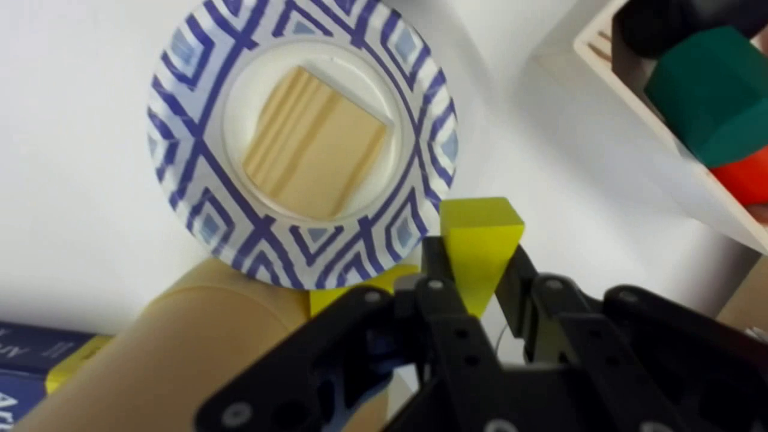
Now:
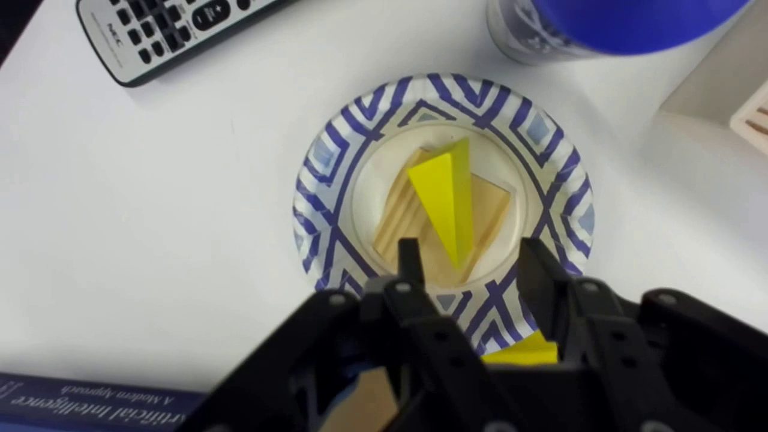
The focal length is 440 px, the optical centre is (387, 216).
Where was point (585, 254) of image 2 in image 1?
[447, 183]
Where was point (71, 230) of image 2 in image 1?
out of view
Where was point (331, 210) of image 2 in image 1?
[195, 119]
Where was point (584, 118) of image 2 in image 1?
[463, 54]
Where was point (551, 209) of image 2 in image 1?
[420, 138]
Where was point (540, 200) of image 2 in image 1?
[413, 129]
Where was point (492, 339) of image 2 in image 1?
[353, 270]
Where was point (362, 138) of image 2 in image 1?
[230, 40]
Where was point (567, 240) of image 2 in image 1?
[431, 167]
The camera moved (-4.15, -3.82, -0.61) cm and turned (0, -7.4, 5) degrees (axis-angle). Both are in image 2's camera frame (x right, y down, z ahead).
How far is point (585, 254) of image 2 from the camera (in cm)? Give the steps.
In image 1: (447, 183)
Lens distortion: small
Corrected for the turn = (447, 183) rotated by (0, 7.4, -5) degrees = (503, 174)
Parallax in x = 503 − 585 = -82 px
Pixels from centre = 503 − 387 = 116 px
Depth = (focal length × move right − pixels from centre × move ahead) / parallax = (440 × (-4.15) − 116 × (-0.61)) / (-82) = (-1826 − (-70.76)) / (-82) = -1755.24 / (-82) = 21.4 cm
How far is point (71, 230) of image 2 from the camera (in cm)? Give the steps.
In image 1: out of view, so can't triangulate
Depth ≈ 30.0 cm
